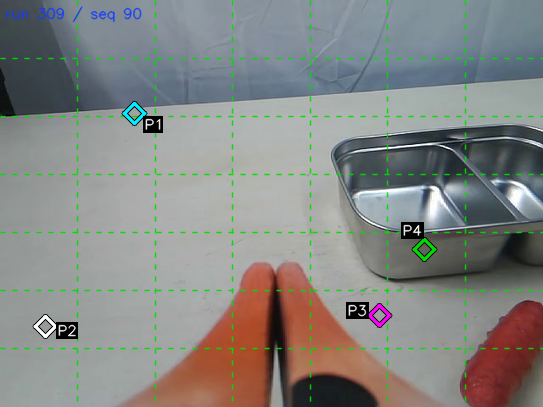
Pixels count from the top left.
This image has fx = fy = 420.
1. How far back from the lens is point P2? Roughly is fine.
~13 inches
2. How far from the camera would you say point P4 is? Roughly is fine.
~12 inches
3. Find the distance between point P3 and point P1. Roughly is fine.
~20 inches
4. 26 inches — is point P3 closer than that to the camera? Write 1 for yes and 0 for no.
1
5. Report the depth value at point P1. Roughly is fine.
~26 inches
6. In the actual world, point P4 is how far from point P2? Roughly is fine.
~12 inches
